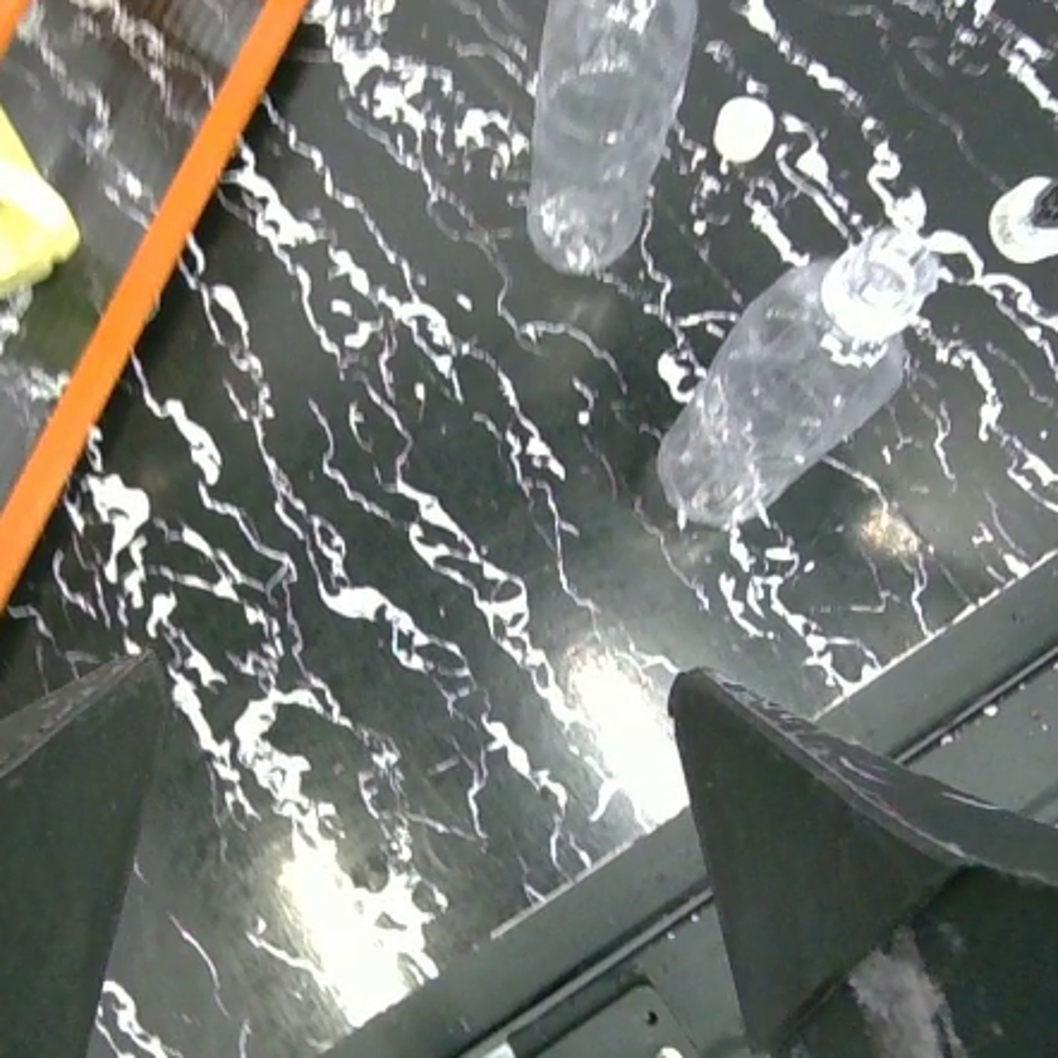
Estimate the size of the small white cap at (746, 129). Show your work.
Physical span ≈ 3.4 cm
Opposite edges: (714, 129), (774, 129)
Apparent span = 774 - 714 = 60 px
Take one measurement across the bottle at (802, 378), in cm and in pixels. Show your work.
Physical span ≈ 6.2 cm
Opposite edges: (745, 314), (852, 434)
Apparent span = sqrt((852 - 745)^2 + (434 - 314)^2) = 161 px
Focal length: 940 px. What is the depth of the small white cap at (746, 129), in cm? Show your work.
Depth = focal length * physical span / apparent span = 940 * 3.4 / 60 = 53.3 cm
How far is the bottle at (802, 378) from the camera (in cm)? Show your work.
Depth = focal length * physical span / apparent span = 940 * 6.2 / 161 = 36.2 cm
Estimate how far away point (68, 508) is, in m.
0.505
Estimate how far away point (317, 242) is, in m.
0.539
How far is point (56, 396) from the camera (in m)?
0.518
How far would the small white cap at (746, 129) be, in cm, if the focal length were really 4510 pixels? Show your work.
Depth = focal length * physical span / apparent span = 4510 * 3.4 / 60 = 255.6 cm
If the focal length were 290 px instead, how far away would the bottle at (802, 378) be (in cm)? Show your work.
Depth = focal length * physical span / apparent span = 290 * 6.2 / 161 = 11.2 cm
